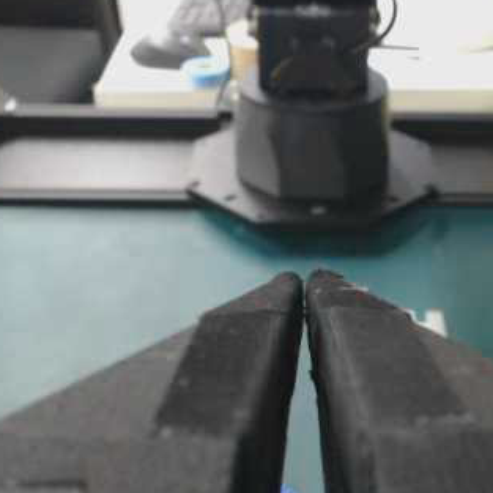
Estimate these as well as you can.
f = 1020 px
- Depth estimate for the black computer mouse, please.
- 1.062 m
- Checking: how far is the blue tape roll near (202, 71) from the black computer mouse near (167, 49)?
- 0.082 m
